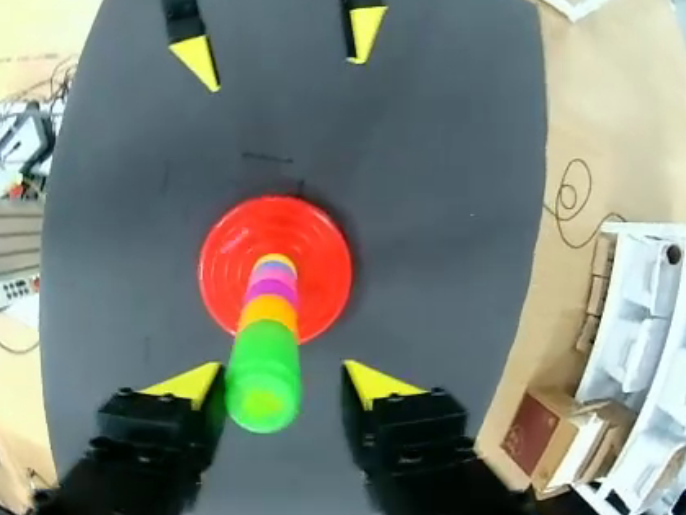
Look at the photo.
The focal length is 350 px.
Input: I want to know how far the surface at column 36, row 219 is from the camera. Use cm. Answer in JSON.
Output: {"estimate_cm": 50.9}
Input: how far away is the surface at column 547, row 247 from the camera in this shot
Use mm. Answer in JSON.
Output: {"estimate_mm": 1282}
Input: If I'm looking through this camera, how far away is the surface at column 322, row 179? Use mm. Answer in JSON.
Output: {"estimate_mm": 387}
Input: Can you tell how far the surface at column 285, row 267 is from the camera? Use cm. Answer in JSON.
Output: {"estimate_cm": 33.8}
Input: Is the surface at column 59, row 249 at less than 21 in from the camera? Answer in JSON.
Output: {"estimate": true}
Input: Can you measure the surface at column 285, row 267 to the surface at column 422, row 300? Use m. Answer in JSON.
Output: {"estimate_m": 0.180}
